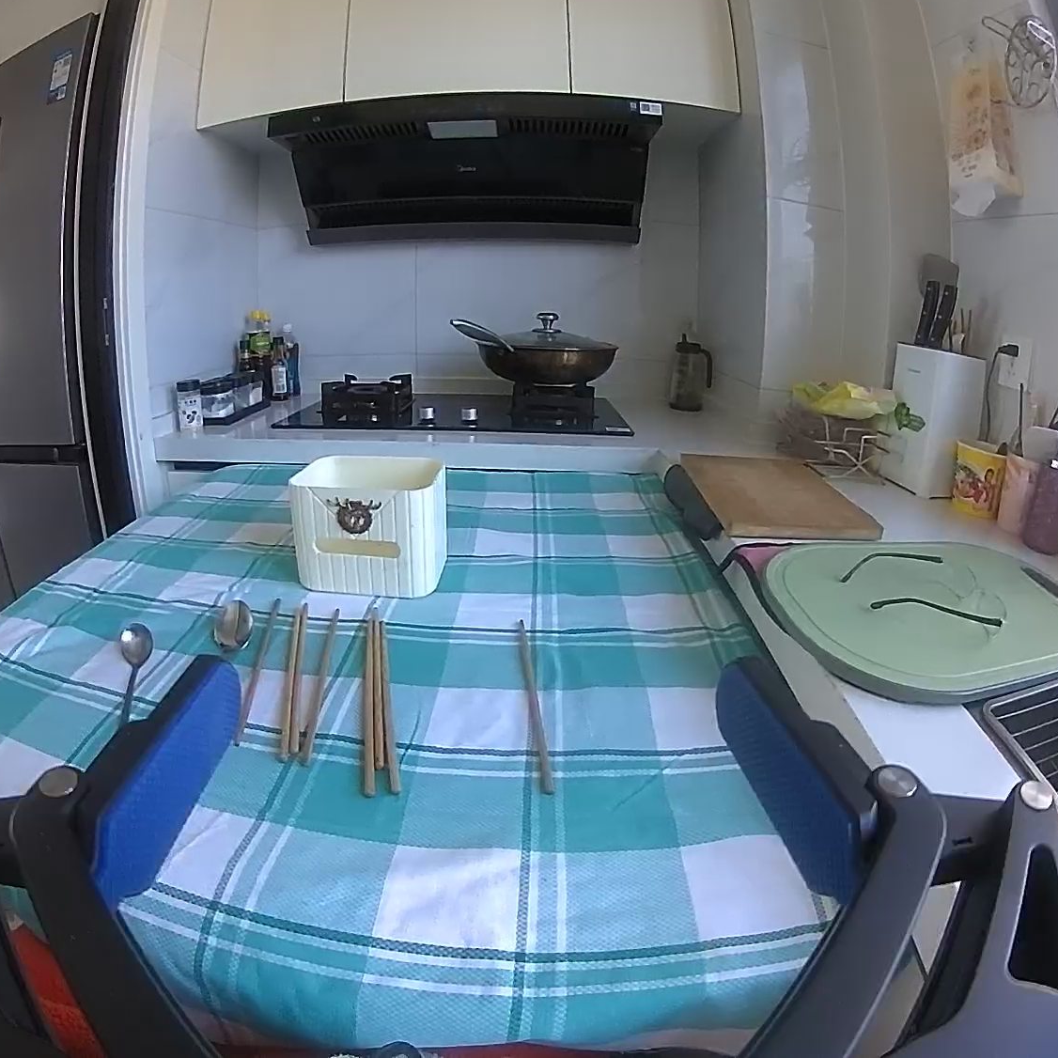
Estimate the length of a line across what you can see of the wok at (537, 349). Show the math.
Real size ≈ 30.2 cm
Edges: (478, 349), (616, 349)
Size in pixels = 616 − 478 = 138 px
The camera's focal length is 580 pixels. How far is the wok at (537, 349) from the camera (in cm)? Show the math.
Depth = focal length × real size / size in pixels = 580 × 30.2 / 138 = 126.9 cm
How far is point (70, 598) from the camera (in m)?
0.568
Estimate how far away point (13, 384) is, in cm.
104.1
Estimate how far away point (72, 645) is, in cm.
47.9
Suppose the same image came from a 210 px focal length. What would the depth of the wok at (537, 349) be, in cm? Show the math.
Depth = focal length × real size / size in pixels = 210 × 30.2 / 138 = 46.0 cm
